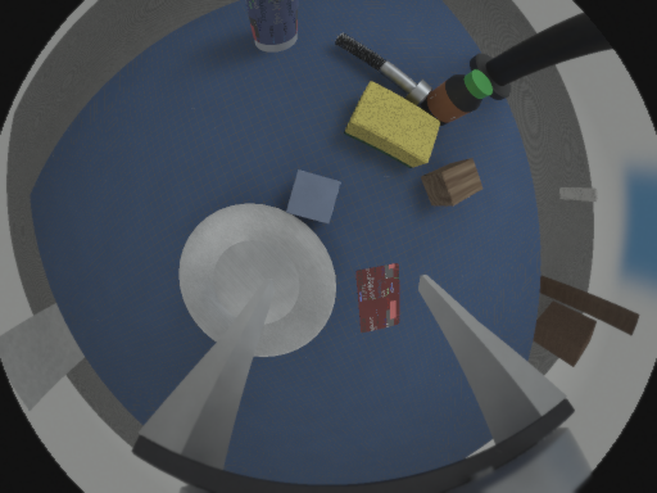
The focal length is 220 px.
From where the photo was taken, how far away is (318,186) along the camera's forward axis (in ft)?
0.603

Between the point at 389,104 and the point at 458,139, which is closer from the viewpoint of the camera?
the point at 389,104

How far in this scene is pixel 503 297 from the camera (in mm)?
292

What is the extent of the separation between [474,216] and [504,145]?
0.149 m

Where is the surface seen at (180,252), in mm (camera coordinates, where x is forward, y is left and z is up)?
(213, 175, -7)

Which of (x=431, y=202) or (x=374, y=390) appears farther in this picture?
(x=374, y=390)

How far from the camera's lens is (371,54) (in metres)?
0.173

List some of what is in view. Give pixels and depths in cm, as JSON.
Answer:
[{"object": "sponge", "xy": [393, 126], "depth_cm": 18.3}, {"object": "block", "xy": [313, 197], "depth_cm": 18.5}, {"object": "bolt", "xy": [386, 69], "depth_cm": 18.1}, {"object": "bottle", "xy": [457, 96], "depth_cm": 15.6}, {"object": "card", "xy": [379, 297], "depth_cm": 25.3}, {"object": "plate", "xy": [249, 258], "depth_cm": 22.2}]

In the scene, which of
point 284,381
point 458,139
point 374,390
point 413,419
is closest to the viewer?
point 458,139

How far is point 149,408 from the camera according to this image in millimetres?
247

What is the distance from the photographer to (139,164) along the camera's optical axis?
18.5 cm

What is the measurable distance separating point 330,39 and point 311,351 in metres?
0.409

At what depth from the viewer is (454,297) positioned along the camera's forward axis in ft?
0.891

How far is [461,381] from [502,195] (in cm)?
36.0

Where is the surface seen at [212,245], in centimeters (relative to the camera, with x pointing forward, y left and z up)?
(20.8, 12.4, 0.1)

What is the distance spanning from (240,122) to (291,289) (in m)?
0.196

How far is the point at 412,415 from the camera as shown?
0.317 meters

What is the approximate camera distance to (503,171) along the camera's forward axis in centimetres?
24.9
